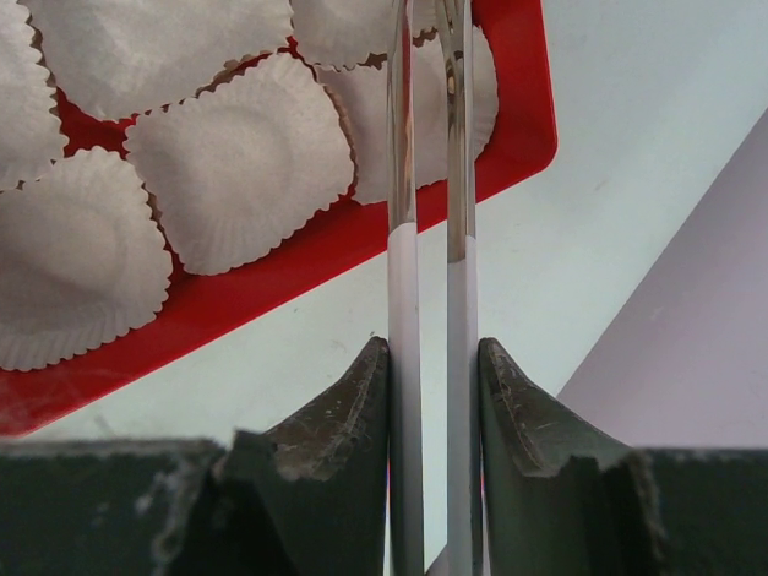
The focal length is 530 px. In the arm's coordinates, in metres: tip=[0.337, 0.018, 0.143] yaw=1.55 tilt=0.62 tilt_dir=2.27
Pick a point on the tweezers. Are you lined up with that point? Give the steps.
Tweezers: pixel (408, 483)
Going straight down, the gripper lands at: (316, 217)
Gap right in the image ≈ -0.025 m (measured in the arm's xy plane; from this camera angle, the point appears right of the landing spot)
Gap up in the image ≈ -0.009 m
Image right, in the arm's axes = (cos(yaw), sin(yaw)) = (cos(1.55), sin(1.55)) = (0.021, 1.000)
Image up, in the arm's axes = (-sin(yaw), cos(yaw)) = (-1.000, 0.021)
Move = gap right × image right + gap up × image up = -0.025 × (0.021, 1.000) + (-0.009) × (-1.000, 0.021) = (0.008, -0.025) m
Goal = tip + move = (0.337, 0.018) + (0.008, -0.025) = (0.345, -0.007) m
Length of the move = √(0.008² + (-0.025)²) = 0.026 m
Lined up (within 0.02 m)? 0.026 ≥ 0.02, so no
